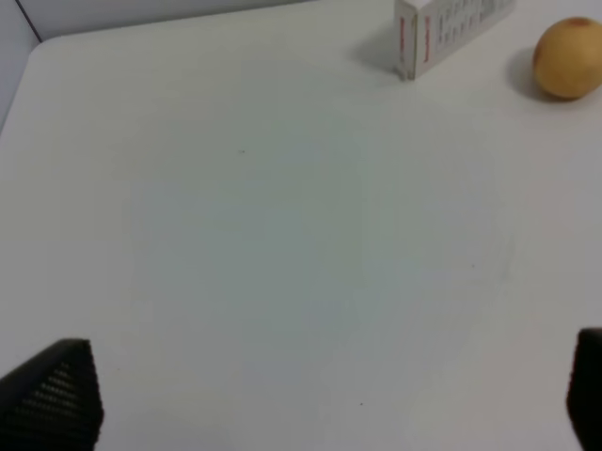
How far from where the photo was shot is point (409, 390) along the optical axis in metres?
0.34

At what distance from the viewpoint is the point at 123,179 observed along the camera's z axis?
49.3 cm

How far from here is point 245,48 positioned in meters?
0.60

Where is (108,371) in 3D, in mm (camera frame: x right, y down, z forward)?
(-125, 98, 376)

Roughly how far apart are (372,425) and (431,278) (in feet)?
0.36

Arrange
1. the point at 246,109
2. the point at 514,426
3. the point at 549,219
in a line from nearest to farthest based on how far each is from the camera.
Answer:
1. the point at 514,426
2. the point at 549,219
3. the point at 246,109

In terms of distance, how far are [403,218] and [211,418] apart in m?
0.20

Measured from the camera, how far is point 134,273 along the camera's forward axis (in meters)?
0.43

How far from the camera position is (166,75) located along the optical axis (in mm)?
584

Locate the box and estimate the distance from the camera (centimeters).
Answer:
[447, 33], 53.1 centimeters

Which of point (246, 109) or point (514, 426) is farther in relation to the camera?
point (246, 109)

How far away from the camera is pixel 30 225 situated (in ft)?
1.54

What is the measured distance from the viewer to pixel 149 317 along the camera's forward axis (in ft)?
1.31

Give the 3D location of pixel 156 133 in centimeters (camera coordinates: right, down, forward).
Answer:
(-13.2, -8.1, 52.7)

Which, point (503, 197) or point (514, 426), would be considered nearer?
point (514, 426)

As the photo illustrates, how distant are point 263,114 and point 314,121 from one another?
5.0 centimetres

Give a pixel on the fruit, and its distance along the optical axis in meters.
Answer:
(569, 58), 0.459 meters

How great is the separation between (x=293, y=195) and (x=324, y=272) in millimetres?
79

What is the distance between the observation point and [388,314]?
37.8 cm
